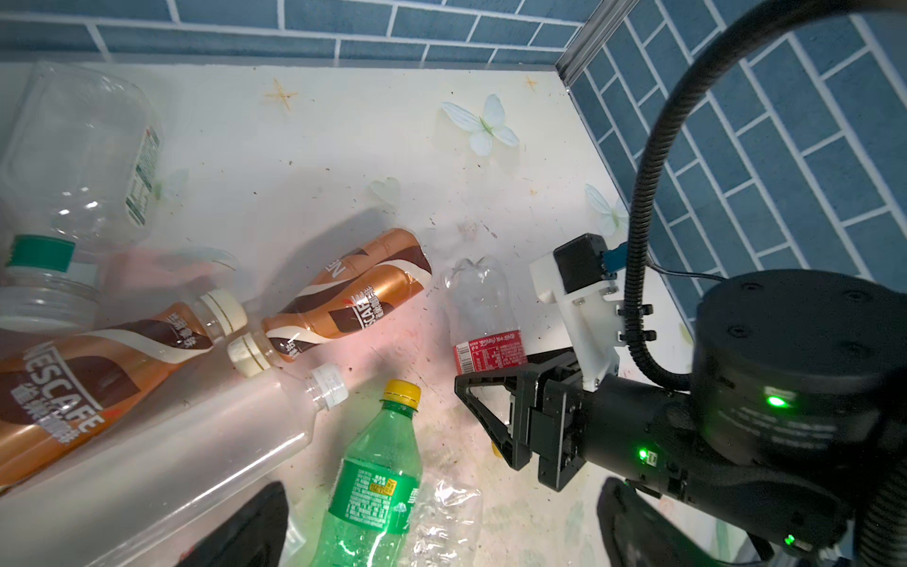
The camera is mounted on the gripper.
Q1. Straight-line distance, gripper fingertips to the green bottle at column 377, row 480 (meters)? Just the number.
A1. 0.138

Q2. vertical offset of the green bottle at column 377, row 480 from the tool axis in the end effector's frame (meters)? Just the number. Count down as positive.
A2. 0.103

